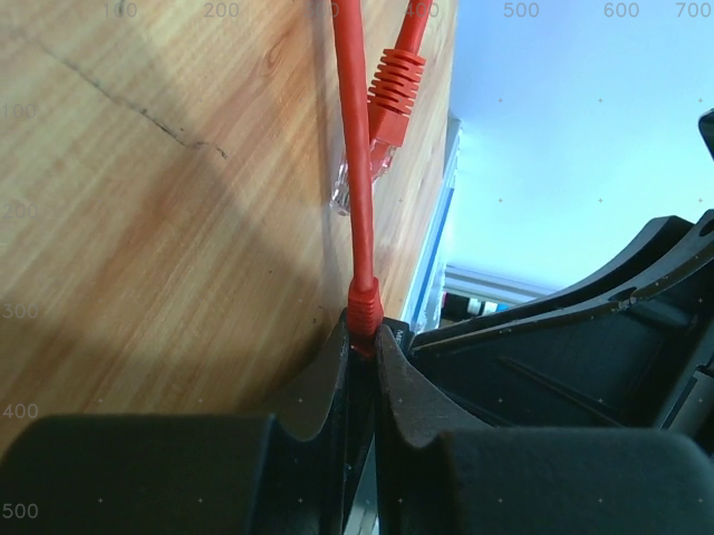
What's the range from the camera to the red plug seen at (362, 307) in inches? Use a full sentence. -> The range from the camera to the red plug seen at (362, 307) is 5.3 in.
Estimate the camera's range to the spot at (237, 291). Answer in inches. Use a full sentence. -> In camera coordinates, the spot at (237, 291) has a depth of 3.4 in.
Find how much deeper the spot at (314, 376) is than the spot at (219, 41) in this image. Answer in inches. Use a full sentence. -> Relative to the camera, the spot at (314, 376) is deeper than the spot at (219, 41) by 1.3 in.
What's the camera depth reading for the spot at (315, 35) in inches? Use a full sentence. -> The z-distance from the camera to the spot at (315, 35) is 3.6 in.
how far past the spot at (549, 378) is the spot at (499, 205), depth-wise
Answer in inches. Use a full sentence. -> Seen from the camera, the spot at (499, 205) lies further off than the spot at (549, 378) by about 14.5 in.
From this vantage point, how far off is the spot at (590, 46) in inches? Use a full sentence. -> Measured from the camera, the spot at (590, 46) is 12.9 in away.
